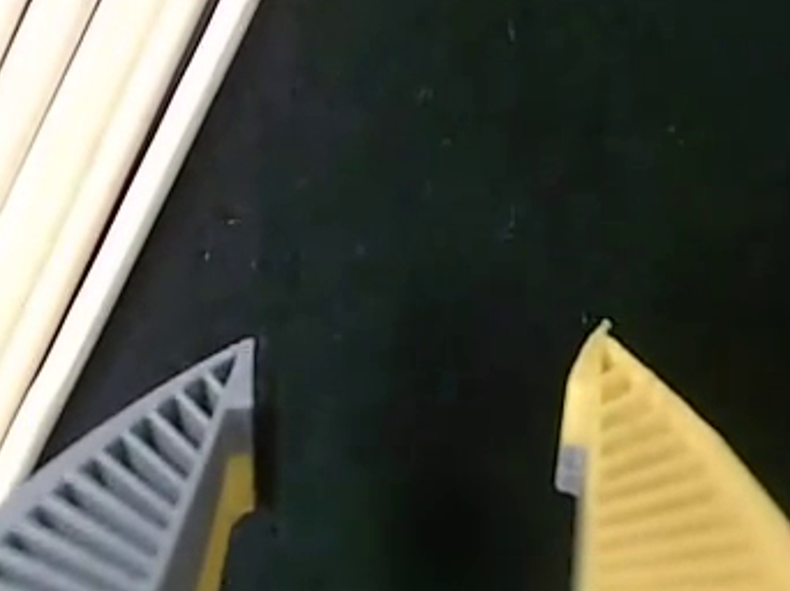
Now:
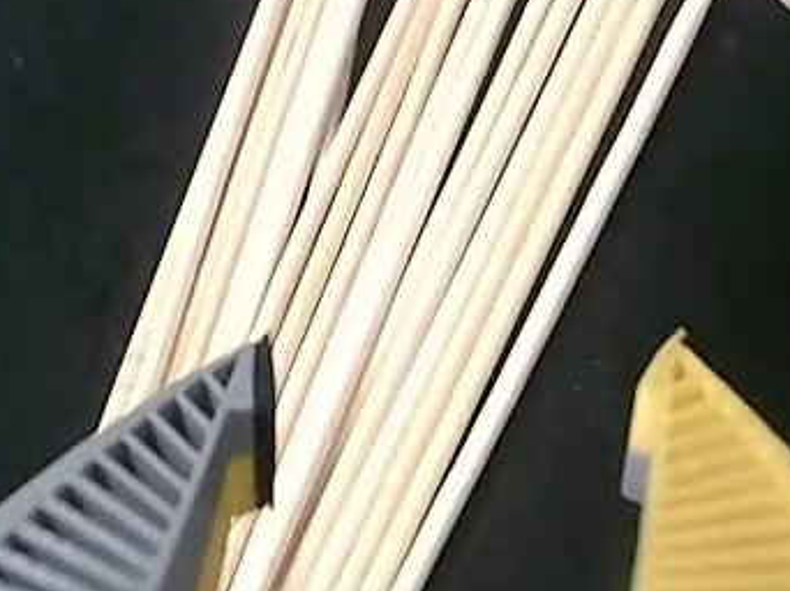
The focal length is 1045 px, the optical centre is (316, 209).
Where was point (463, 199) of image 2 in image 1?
[100, 60]
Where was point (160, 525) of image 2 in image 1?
on the gripper
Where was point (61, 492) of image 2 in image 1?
on the gripper
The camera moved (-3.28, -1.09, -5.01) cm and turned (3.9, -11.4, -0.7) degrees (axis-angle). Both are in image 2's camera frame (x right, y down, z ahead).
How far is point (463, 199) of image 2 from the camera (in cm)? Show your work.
In image 1: (100, 60)
Lens distortion: small
Corrected for the turn = (100, 60) rotated by (-3.9, 11.4, 0.7) degrees = (313, 133)
Parallax in x = 313 - 463 = -150 px
Pixels from centre = 313 - 316 = -3 px
Depth = (focal length * move right - pixels from centre * move ahead) / parallax = (1045 * (-3.28) - (-3) * (-5.01)) / (-150) = (-3427.6 - 15.03) / (-150) = -3442.63 / (-150) = 23.0 cm
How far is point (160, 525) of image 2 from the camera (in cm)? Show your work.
In image 1: it moves with the camera, so can't triangulate
Depth by eye ~ 9.7 cm
